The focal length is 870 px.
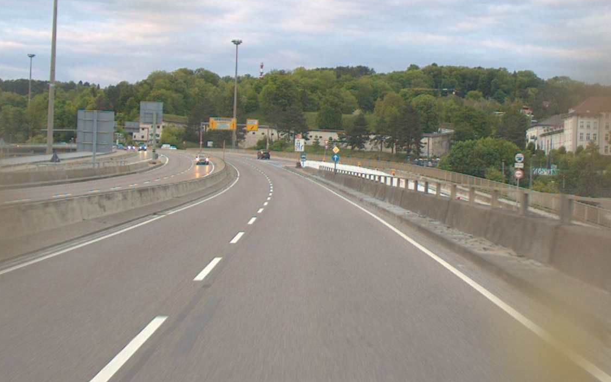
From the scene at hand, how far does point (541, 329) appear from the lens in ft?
27.8

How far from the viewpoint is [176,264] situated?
1395cm

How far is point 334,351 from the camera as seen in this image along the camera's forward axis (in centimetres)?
741

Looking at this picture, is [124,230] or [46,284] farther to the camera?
[124,230]

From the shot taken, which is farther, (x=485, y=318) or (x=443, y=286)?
(x=443, y=286)

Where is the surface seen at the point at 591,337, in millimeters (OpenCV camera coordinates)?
(2663, 1296, 8096)

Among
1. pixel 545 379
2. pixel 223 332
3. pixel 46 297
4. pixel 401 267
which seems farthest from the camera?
pixel 401 267

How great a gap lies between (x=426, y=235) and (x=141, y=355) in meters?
13.7

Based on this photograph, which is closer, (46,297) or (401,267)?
(46,297)

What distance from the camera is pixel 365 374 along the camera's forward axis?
663 centimetres

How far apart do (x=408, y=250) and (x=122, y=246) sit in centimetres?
546

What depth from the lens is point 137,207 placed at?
28481 millimetres

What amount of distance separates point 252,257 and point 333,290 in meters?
4.27

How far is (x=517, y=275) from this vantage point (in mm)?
11575

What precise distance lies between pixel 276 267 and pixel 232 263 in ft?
3.36

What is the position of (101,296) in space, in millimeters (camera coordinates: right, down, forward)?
(-2398, 1178, 10402)

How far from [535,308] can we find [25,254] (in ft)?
29.3

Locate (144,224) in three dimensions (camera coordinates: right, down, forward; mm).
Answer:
(-4251, 842, 23292)

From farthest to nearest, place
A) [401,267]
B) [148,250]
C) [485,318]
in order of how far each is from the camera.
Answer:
1. [148,250]
2. [401,267]
3. [485,318]

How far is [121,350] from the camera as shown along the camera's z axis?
24.6 feet

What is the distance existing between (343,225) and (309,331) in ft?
49.9

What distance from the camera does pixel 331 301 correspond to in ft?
33.4

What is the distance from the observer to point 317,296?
1044 cm
